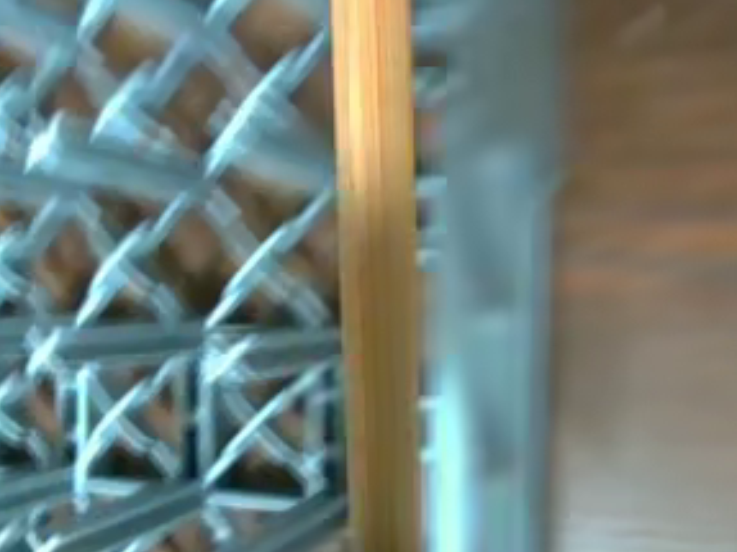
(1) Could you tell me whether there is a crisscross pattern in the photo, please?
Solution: Yes, there is.
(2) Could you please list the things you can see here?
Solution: A bluish-grey lattice structure, a light wooden strip, a blurry bluish-grey edge and a brownish surface.
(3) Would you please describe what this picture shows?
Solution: It is a blurry close-up of a light wooden strip running upright in front of a bluish-grey lattice, with a brownish surface on the right.
(4) The point at <237, 206> or the point at <502, 430>: which one is farther away from the camera?
Solution: Looks like the point at <237, 206>.
(5) Camera distance of the point at pixel <371, 224>? A rough figure will do.
Solution: The depth is 3 inches.
(6) Tell me the distance from the viewpoint to the point at <173, 132>. A rough figure will do.
Solution: Its depth is about 12 inches.
(7) Can you tell how far the point at <98, 75> is from the camera? A rough figure will do.
Solution: Somewhere near 12 inches.
